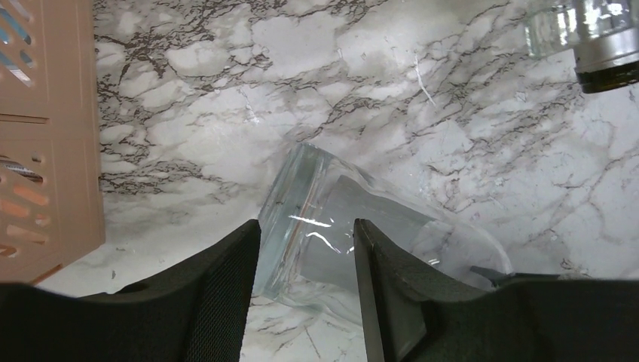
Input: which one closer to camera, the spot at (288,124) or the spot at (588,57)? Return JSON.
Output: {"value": "spot at (588,57)"}
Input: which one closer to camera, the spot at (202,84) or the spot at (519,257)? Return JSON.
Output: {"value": "spot at (202,84)"}
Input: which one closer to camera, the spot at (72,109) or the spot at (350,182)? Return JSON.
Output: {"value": "spot at (72,109)"}
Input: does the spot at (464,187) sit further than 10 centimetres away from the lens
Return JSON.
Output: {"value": true}
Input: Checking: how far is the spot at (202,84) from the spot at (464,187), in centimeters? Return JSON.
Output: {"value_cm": 21.0}
